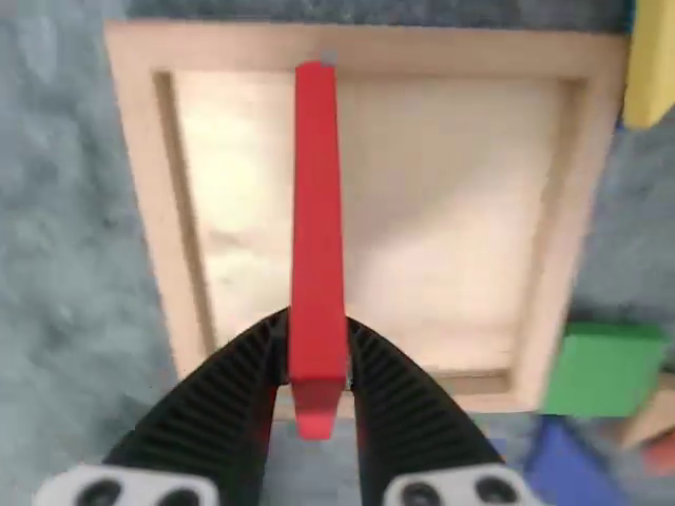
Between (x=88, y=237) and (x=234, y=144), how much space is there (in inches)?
2.31

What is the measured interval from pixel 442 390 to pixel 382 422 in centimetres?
1.5

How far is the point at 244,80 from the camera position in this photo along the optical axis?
12.2 centimetres

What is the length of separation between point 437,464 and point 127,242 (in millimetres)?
114

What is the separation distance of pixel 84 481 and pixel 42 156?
0.10 metres

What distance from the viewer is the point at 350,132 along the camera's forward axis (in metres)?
0.13

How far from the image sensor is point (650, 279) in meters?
0.15

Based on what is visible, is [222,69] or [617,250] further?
[617,250]

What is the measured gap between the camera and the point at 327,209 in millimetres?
100

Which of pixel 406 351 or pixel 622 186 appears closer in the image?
pixel 622 186

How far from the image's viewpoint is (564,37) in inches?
4.37

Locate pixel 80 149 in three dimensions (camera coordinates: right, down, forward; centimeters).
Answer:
(-7.1, -2.8, 13.6)

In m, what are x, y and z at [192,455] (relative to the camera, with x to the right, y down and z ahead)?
(-0.023, 0.035, 0.081)

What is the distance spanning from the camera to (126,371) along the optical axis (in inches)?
6.99

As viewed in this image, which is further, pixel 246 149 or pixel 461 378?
pixel 461 378

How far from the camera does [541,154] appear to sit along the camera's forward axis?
131mm

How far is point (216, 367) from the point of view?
102mm

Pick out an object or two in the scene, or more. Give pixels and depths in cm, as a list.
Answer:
- tray [154, 211]: 13.5 cm
